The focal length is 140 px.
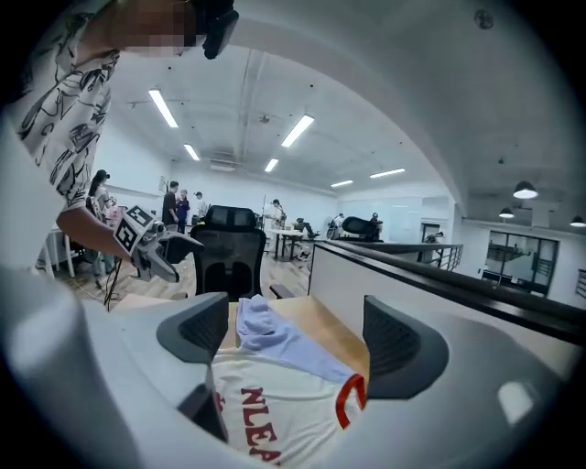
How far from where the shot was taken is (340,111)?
8.005 feet

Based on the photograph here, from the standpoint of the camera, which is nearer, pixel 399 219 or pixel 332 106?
pixel 332 106

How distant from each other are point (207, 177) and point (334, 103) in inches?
201.06

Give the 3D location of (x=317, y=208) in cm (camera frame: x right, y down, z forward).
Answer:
(111.6, -94.3, 634.3)

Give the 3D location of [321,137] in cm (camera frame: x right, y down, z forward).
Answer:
(83.0, -263.6, 356.6)

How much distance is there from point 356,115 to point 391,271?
11.962 ft

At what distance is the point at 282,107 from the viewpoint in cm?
254.7

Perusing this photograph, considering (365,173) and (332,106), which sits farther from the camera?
(365,173)

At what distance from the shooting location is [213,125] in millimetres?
3004

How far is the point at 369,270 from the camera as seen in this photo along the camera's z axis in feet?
1.190

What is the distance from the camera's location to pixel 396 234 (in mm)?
4136

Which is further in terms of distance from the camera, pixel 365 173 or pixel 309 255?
pixel 365 173

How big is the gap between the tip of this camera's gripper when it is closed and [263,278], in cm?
250.4

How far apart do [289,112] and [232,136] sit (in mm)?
2060

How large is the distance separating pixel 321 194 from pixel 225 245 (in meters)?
6.061

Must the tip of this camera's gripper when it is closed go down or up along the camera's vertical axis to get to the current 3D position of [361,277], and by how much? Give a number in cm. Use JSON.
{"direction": "down", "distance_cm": 9.5}

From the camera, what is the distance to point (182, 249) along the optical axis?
0.297 meters

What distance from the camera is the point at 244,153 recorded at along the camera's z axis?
4700 mm

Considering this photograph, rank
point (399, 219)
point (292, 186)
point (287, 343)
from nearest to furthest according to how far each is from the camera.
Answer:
point (287, 343) < point (399, 219) < point (292, 186)

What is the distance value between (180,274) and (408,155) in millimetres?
6549

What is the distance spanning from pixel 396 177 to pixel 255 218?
568.5 centimetres

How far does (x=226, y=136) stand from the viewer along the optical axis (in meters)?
3.561

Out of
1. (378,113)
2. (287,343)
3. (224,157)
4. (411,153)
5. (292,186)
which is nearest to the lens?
(287,343)

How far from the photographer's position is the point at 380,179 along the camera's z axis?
5070 mm

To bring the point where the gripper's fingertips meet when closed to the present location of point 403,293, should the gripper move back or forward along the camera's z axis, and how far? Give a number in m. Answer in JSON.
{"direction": "forward", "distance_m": 0.154}

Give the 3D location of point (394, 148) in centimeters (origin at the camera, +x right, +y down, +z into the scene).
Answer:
(307.8, -243.5, 333.1)

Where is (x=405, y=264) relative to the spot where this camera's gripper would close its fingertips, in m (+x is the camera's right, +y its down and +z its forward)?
(0.328, 0.049, 0.222)
